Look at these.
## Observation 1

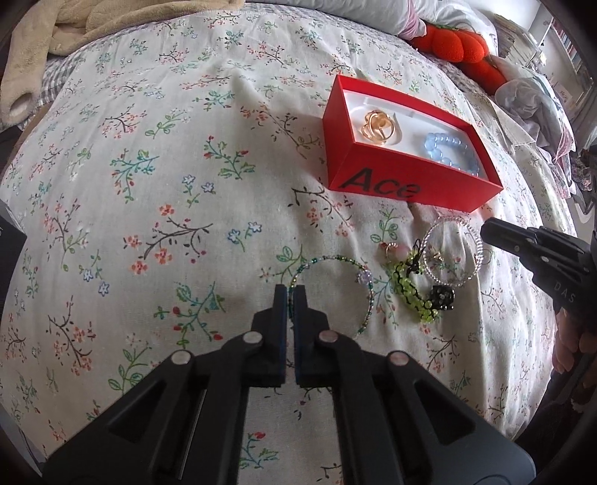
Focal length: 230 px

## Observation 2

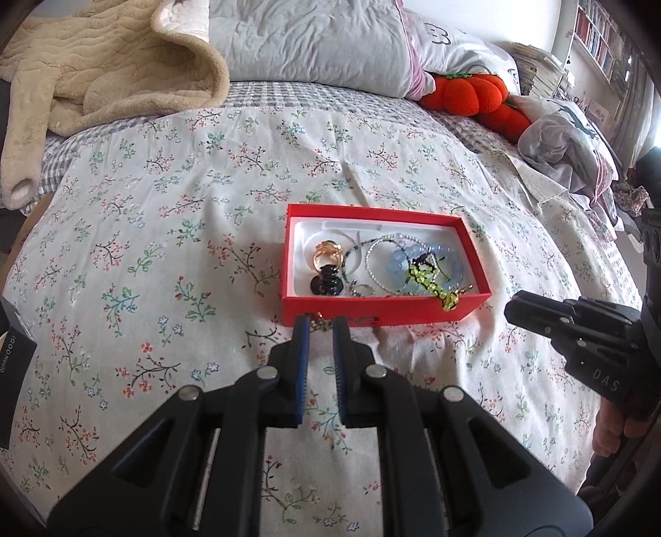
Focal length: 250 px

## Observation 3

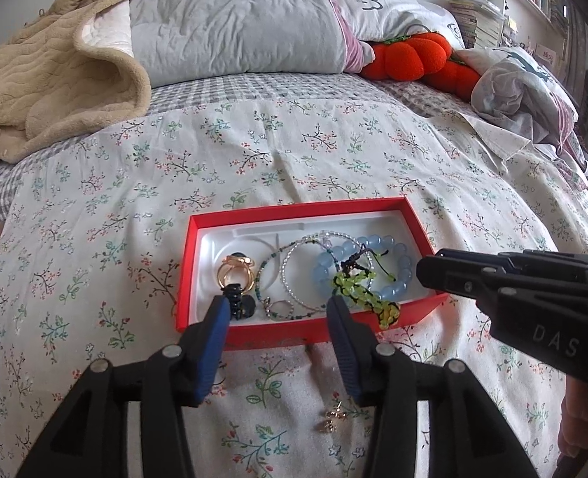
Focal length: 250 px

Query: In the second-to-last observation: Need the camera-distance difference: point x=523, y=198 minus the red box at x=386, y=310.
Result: Looks like 0.233 m.
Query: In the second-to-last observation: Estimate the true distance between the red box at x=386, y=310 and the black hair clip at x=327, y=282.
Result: The distance is about 0.052 m.
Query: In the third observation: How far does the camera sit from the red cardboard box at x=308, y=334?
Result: I'd estimate 0.157 m.
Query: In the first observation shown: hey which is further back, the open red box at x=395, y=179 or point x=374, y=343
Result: The open red box at x=395, y=179 is further away.
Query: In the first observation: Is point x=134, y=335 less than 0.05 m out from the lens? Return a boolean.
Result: false
